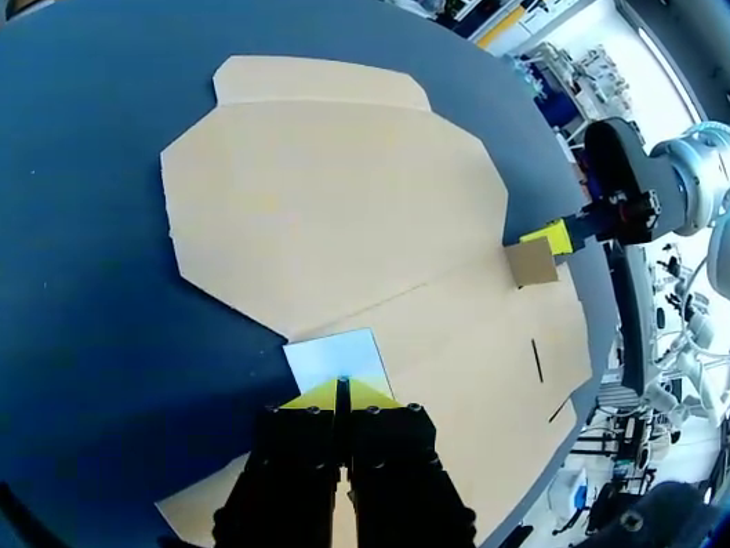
Prompt: Hey, which is nearer the camera, the spot at pixel (406, 276) or the spot at pixel (113, 412)?
Response: The spot at pixel (113, 412) is nearer the lens.

Prompt: Tell me if the spot at pixel (554, 169) is beyond 200 millimeters from the camera.
Response: Yes.

Prompt: Is the spot at pixel (178, 275) farther from the camera than the spot at pixel (330, 312)?
Response: No.

Prompt: Straight-line distance, the spot at pixel (113, 412) to the spot at pixel (153, 93) in millimeters?
Response: approx 169 millimeters

Prompt: Has the spot at pixel (153, 93) got more than 80 millimeters of space between it and the camera?
Response: Yes.

Prompt: From the spot at pixel (406, 276), how far is the spot at pixel (178, 275) in millimeters?
Response: Around 117 millimeters, point to point.

